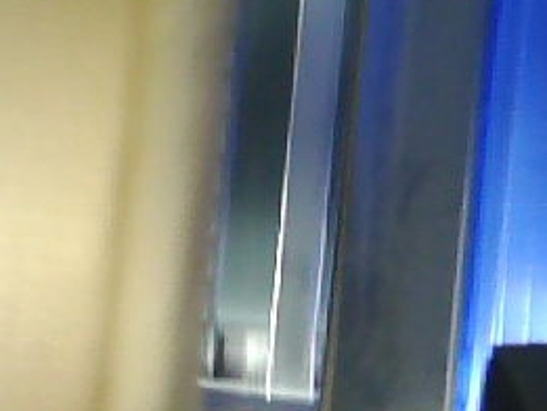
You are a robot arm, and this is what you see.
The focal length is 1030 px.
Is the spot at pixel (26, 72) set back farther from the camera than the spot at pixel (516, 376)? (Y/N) Y
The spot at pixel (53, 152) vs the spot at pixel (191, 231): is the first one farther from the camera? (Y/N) Y
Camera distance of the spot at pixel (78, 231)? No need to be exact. 12 inches
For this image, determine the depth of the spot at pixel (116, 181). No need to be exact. 12 inches
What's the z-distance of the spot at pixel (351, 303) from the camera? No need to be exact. 12 inches
